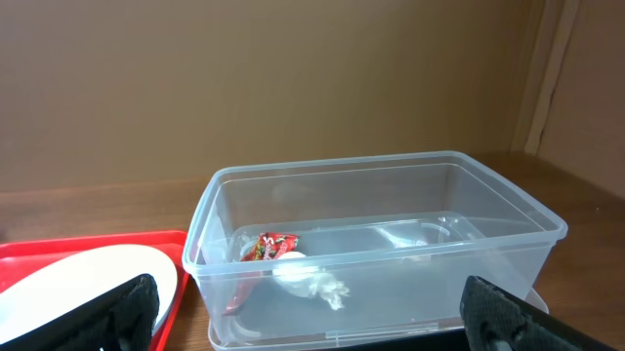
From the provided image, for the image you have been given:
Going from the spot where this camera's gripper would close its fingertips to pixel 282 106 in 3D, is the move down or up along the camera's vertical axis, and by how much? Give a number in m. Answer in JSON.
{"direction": "up", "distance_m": 0.158}

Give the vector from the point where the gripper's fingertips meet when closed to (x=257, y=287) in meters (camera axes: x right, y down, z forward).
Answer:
(-0.040, 0.052, 0.148)

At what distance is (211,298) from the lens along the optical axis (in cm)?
25.4

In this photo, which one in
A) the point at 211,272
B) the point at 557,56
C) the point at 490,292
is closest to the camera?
the point at 490,292

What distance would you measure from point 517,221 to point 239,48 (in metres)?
0.47

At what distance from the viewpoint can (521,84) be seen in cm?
61.3

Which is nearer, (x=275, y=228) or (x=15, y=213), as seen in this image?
(x=275, y=228)

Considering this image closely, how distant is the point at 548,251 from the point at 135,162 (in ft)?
2.05

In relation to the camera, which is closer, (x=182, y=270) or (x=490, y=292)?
(x=490, y=292)

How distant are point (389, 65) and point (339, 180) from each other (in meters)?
0.28

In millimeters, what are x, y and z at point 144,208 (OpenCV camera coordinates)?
(-269, 55, 512)

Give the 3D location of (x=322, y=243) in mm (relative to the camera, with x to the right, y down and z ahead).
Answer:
(17, 88, 406)

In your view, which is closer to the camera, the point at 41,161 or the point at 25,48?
the point at 25,48

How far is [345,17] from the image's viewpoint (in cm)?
52.6

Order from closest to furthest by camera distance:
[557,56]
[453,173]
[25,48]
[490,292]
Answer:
[490,292]
[453,173]
[25,48]
[557,56]

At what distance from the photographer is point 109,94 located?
20.99 inches

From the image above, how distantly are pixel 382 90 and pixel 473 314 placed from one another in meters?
0.54

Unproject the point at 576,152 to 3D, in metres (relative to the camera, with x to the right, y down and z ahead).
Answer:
(0.487, -0.040, 0.572)

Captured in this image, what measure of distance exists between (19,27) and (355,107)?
1.806 ft

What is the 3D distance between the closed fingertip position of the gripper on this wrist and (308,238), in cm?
32.3

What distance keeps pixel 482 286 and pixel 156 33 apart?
1.874 ft

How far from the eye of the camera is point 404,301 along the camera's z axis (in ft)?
0.88

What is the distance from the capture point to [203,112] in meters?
0.56

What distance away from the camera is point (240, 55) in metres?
0.53

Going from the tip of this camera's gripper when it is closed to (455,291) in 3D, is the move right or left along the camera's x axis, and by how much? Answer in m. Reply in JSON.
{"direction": "right", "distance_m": 0.124}

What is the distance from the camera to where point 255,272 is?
22.8cm

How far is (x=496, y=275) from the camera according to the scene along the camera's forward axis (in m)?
0.27
